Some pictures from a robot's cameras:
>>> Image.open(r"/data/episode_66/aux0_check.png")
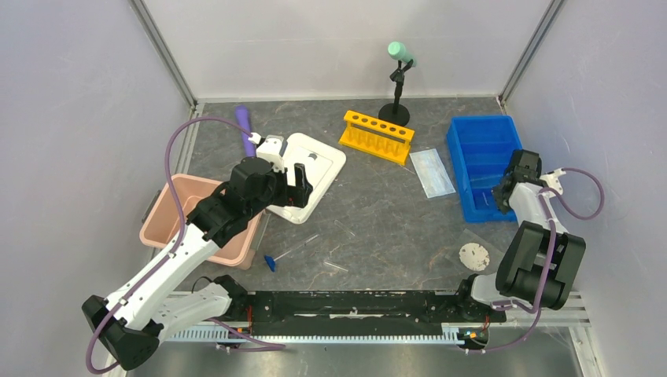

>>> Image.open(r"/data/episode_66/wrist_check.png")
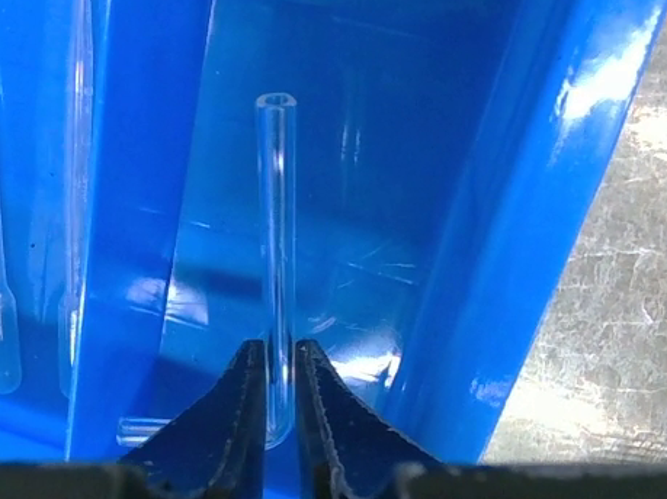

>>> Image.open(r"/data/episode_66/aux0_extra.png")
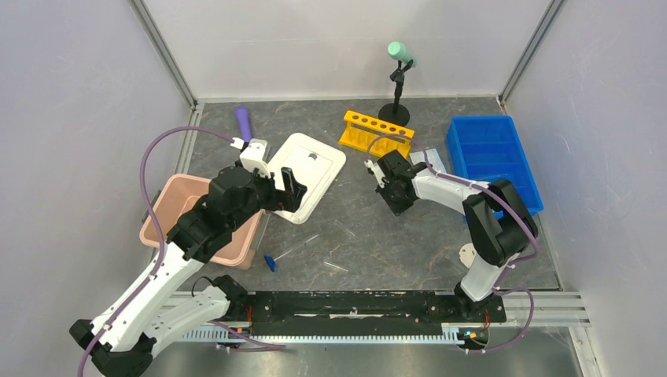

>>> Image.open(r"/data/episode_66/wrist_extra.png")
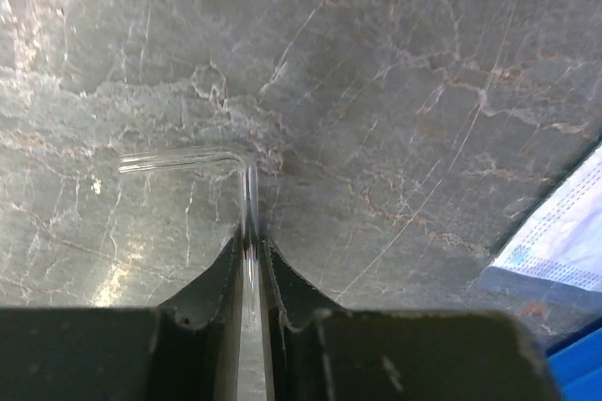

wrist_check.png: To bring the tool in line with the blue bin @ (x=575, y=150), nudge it right.
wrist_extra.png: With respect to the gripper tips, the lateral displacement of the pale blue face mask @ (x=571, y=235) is 0.143 metres right.
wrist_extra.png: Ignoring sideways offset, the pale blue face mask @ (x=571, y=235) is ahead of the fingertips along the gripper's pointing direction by 0.008 metres.
